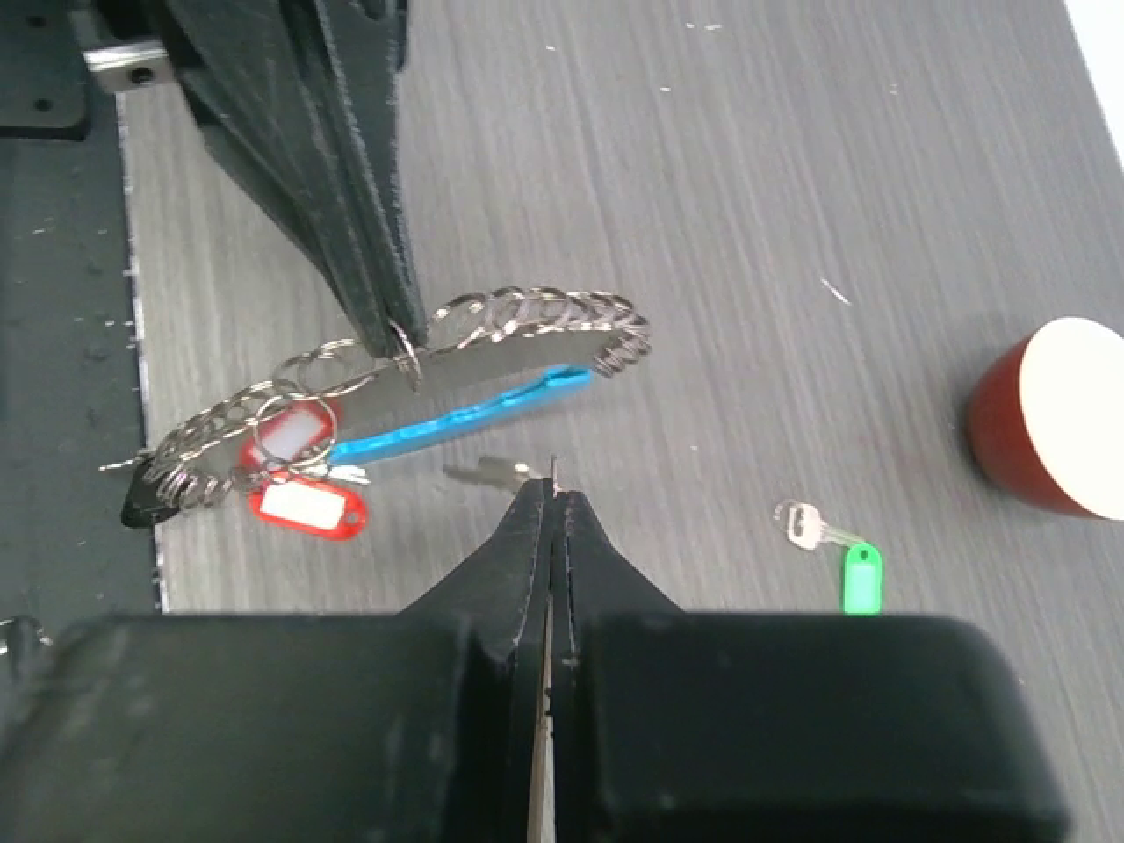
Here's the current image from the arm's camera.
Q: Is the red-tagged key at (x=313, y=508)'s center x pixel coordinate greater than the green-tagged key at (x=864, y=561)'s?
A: No
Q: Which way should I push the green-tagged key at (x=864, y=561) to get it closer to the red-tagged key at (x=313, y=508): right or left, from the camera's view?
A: Left
